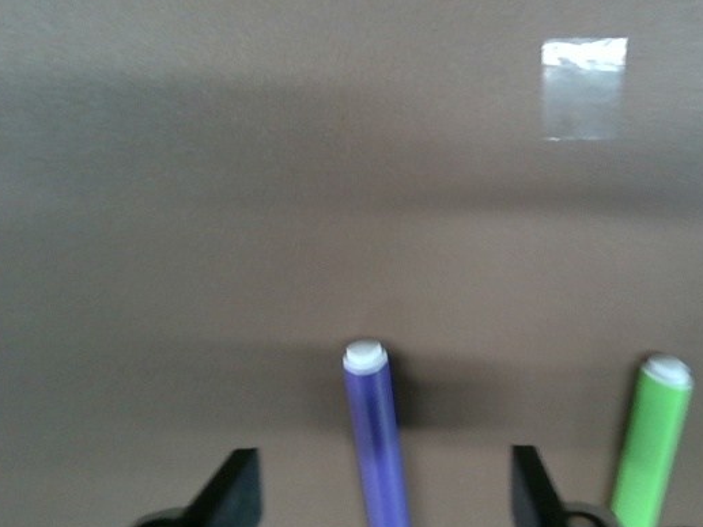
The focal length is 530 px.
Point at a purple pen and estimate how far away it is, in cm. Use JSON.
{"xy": [381, 457], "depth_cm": 18.7}
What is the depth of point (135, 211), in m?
0.165
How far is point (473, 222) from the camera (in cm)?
16.9
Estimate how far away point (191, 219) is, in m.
0.167
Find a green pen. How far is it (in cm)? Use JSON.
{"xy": [652, 451], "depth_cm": 19.1}
